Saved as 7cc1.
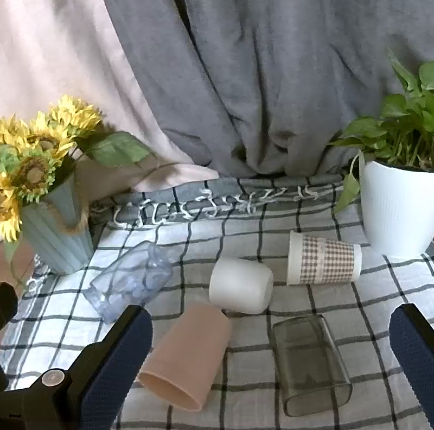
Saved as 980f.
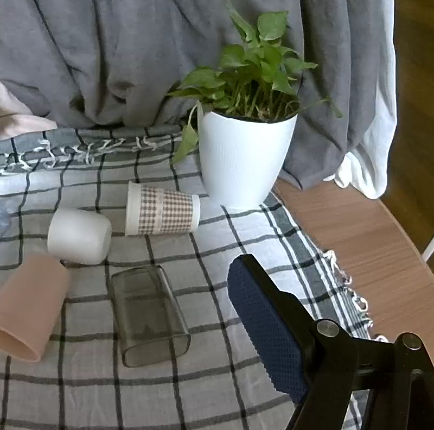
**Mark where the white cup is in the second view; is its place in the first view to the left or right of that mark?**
right

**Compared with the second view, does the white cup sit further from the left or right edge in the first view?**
left

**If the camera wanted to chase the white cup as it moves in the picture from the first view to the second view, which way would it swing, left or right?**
left

